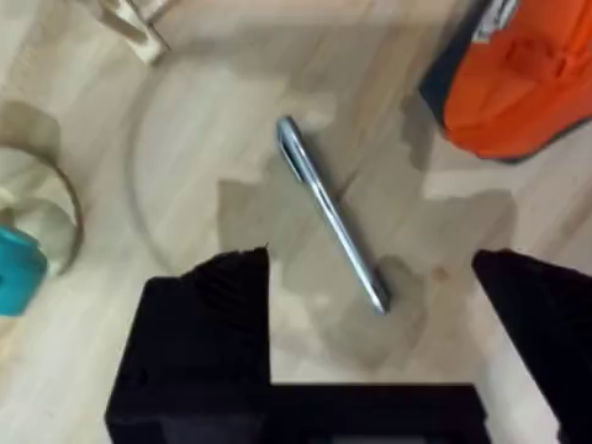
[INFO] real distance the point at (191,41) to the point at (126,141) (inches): 3.0
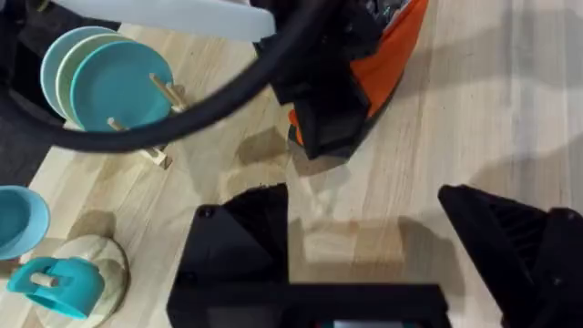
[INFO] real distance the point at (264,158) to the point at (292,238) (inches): 3.9
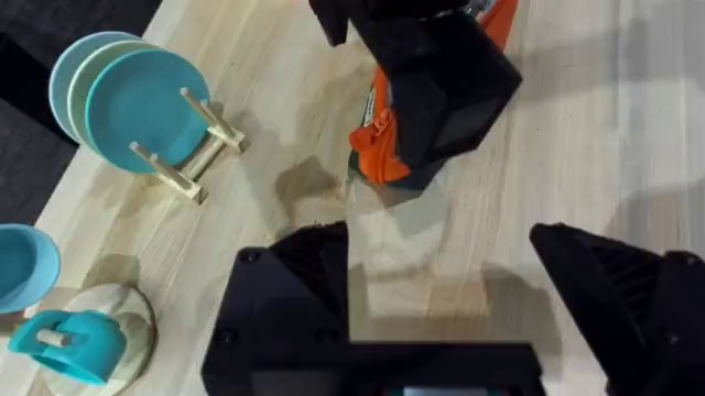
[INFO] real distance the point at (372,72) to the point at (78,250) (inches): 13.8
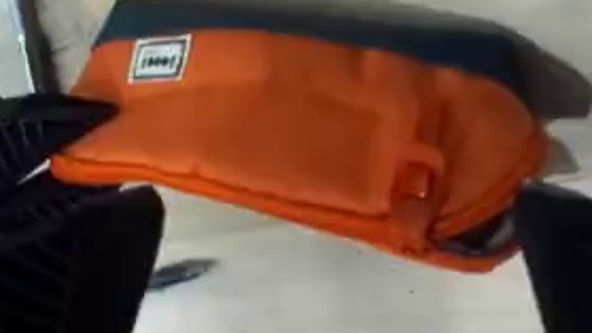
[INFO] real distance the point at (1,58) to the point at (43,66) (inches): 1.5
